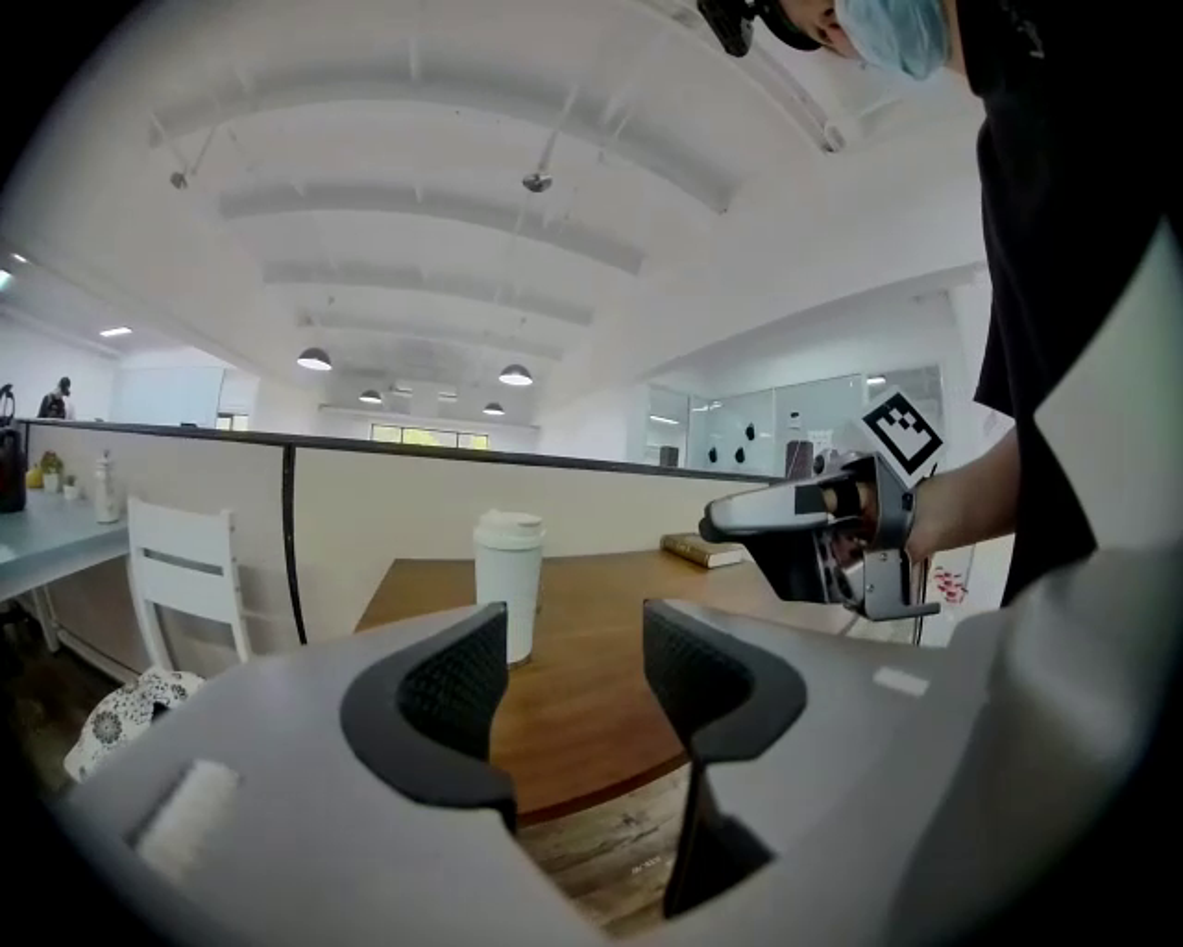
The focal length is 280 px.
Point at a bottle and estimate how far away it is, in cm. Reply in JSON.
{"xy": [507, 585], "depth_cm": 29.5}
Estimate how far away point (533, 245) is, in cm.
284.9
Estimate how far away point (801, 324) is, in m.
1.793
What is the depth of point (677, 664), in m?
0.090
